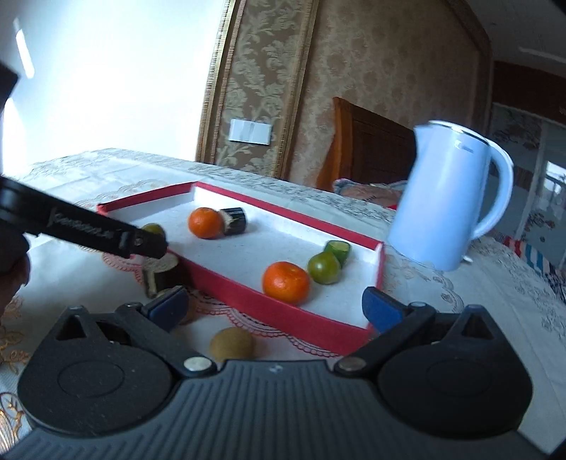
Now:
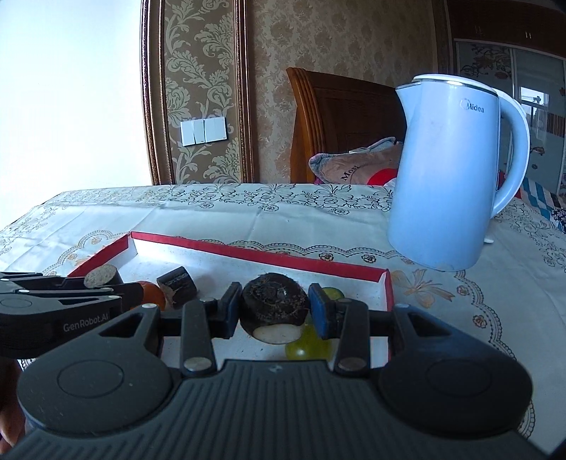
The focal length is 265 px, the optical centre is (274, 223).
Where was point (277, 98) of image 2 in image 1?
[319, 122]
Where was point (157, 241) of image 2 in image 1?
[217, 192]
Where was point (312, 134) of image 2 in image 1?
[342, 161]
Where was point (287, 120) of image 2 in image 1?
[323, 143]
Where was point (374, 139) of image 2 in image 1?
[395, 178]
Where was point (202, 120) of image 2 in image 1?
[251, 123]
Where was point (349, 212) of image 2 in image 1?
[362, 217]
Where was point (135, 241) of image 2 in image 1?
[197, 189]
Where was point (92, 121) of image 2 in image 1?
[156, 94]
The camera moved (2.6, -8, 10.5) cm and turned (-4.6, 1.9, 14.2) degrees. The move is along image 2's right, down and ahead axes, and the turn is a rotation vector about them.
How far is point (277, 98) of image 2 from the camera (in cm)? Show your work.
Match in image 1: (319, 122)
Lens distortion: too large to triangulate
Estimated depth ≈ 109.6 cm
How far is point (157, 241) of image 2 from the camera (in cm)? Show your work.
Match in image 1: (217, 192)
Lens distortion: too large to triangulate
Estimated depth ≈ 30.5 cm
